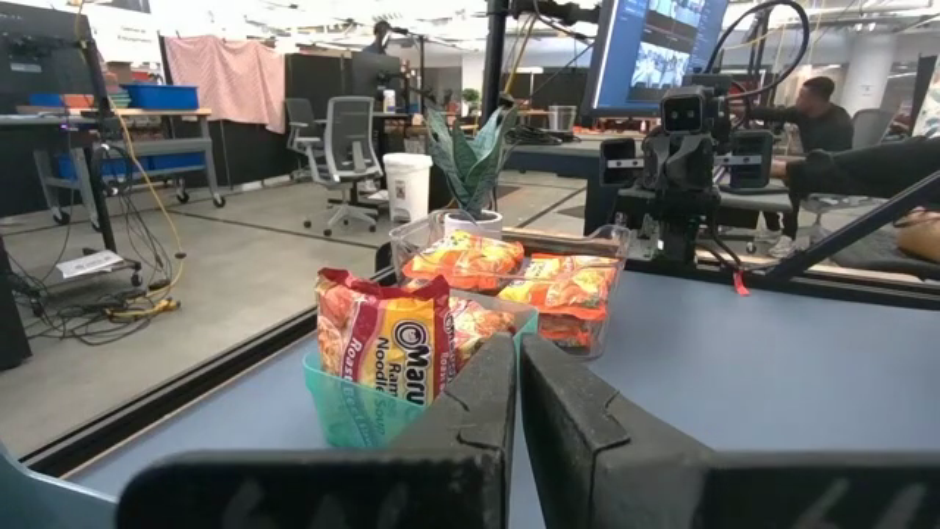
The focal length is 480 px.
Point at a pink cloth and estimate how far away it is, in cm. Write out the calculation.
Pixel: (232, 68)
Edges: (172, 75), (284, 89)
Apparent size = sqrt((284 - 172)^2 + (89 - 75)^2) = 113 px
Actual size ≈ 115.5 cm
Distance from the camera = focal length * actual size / apparent size = 480 * 115.5 / 113 = 490.6 cm
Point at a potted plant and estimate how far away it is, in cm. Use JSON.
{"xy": [467, 159], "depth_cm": 71.4}
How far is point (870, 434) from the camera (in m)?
0.372
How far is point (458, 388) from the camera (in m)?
0.076
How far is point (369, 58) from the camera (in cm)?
414.3
